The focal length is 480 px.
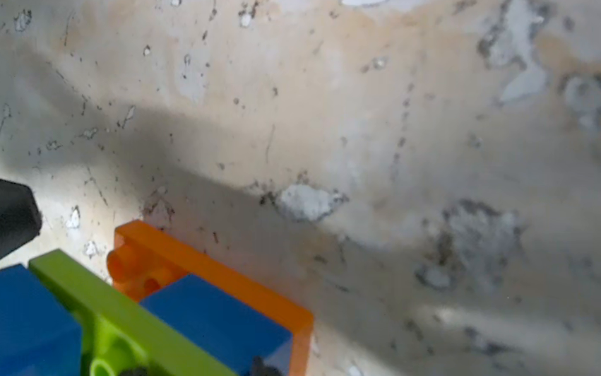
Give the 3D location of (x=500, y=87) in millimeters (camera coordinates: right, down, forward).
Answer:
(32, -16, 90)

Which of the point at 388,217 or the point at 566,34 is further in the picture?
the point at 388,217

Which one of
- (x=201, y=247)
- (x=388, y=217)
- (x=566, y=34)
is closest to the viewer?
(x=566, y=34)

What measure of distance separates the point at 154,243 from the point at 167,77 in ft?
0.143

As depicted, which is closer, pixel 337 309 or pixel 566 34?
pixel 566 34

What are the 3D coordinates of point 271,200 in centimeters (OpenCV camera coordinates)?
(-0.8, 0.2, 11.7)

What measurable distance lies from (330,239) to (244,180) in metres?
0.025

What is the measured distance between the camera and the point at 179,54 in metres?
0.122

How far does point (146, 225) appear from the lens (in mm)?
141

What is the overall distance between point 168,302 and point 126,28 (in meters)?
0.074

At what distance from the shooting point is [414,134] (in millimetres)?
98

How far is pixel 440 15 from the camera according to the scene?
0.298 ft

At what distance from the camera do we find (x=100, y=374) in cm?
9.9

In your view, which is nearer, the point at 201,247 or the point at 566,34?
the point at 566,34

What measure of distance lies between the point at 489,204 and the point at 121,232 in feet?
0.302

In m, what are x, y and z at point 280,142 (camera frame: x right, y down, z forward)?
(-0.005, -0.010, 0.112)

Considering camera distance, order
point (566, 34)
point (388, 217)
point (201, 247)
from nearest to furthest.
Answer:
point (566, 34) → point (388, 217) → point (201, 247)

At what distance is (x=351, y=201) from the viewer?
4.24 inches

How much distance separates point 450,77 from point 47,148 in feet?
0.460

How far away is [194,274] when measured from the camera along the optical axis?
0.397 ft

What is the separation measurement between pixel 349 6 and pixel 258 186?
4.4cm

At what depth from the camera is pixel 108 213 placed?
151mm

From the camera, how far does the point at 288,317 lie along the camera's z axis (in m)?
0.115
